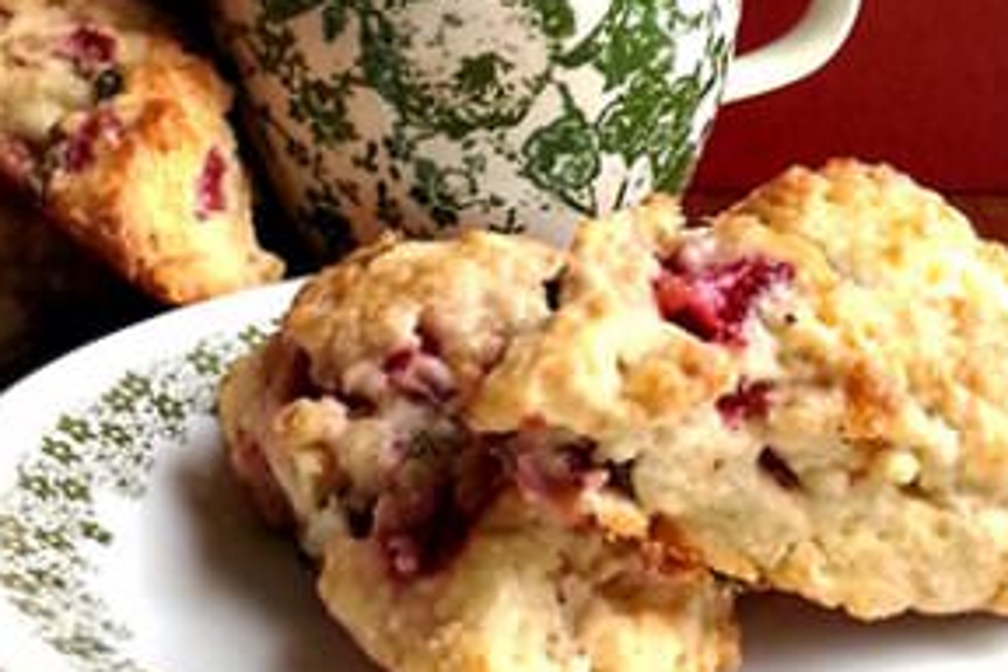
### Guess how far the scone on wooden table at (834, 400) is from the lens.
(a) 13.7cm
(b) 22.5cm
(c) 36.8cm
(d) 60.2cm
c

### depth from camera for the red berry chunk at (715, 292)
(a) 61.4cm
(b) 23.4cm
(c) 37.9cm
c

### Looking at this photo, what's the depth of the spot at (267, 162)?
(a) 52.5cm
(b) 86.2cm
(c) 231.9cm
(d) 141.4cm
a

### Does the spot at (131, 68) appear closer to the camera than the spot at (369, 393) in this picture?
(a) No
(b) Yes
a

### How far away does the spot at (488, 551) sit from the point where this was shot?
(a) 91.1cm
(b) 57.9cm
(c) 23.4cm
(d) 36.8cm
d

